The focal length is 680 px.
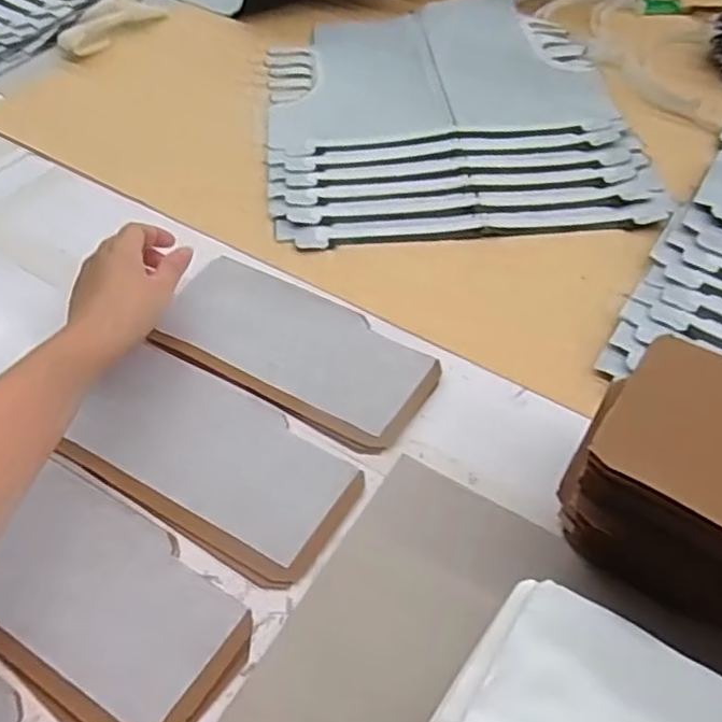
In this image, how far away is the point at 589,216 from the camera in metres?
0.621

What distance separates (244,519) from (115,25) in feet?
2.341

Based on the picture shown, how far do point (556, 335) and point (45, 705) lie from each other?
41.3 centimetres

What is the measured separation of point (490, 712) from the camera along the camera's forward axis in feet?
1.046

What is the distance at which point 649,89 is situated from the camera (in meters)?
0.732

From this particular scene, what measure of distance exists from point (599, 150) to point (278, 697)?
0.567 metres

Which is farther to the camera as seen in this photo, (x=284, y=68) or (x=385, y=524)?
(x=284, y=68)

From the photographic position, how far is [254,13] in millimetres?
878

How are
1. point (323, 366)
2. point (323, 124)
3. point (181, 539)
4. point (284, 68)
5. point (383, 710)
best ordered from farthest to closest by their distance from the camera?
point (284, 68) → point (323, 124) → point (323, 366) → point (181, 539) → point (383, 710)

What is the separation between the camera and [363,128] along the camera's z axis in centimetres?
71.2

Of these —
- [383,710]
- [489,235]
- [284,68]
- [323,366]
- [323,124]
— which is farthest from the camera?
[284,68]

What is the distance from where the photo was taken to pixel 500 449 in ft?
1.540

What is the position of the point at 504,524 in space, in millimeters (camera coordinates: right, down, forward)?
(91, 103, 432)

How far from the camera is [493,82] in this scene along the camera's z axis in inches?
28.93

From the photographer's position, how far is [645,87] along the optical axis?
28.85 inches

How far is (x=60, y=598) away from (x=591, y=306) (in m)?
0.429

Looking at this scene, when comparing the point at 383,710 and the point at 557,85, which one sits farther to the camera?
the point at 557,85

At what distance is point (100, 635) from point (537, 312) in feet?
1.255

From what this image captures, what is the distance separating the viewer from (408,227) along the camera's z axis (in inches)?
24.50

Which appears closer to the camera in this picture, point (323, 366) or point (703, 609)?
point (703, 609)

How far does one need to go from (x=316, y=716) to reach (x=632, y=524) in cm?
19.4

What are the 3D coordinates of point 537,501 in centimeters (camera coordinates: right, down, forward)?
(11.3, 9.0, 43.8)

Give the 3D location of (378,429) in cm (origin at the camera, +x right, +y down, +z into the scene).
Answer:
(1.2, 4.8, 47.7)
